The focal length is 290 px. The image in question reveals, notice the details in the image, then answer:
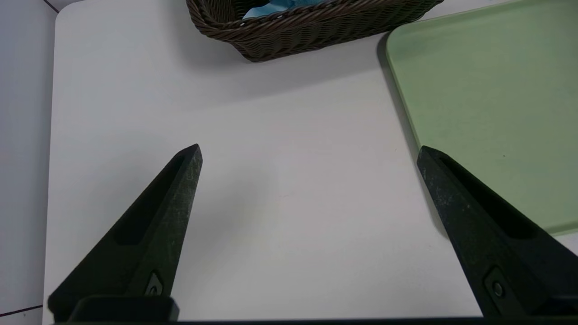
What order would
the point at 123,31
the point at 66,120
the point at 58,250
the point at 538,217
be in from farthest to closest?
the point at 123,31 > the point at 66,120 > the point at 58,250 > the point at 538,217

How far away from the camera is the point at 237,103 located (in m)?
0.356

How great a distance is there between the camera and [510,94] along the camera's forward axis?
0.331 m

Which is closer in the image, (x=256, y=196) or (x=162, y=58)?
(x=256, y=196)

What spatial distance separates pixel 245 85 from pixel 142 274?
0.321 metres

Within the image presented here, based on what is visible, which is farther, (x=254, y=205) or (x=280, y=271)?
(x=254, y=205)

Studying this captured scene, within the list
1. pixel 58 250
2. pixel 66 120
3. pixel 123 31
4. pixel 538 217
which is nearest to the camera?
pixel 538 217

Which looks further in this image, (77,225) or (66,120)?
(66,120)

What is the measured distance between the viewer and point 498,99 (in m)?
0.330

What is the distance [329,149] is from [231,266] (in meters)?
0.164

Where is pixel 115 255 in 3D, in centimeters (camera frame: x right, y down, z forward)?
(-4.0, 2.1, 6.6)

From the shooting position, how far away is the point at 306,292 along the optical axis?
0.289 meters

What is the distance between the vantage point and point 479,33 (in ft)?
1.174

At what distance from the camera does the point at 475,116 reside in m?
0.327

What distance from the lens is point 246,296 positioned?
292mm

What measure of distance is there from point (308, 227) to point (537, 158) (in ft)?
0.840

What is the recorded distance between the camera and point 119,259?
6.5 cm

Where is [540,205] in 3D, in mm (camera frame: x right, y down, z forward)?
(257, 42, 294)

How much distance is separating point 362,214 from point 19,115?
0.408m

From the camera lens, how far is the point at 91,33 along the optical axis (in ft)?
1.332

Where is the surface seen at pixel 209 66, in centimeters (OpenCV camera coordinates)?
(-10.2, -12.7, 37.4)

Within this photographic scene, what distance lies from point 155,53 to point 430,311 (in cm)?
44.1

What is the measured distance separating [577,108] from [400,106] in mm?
191
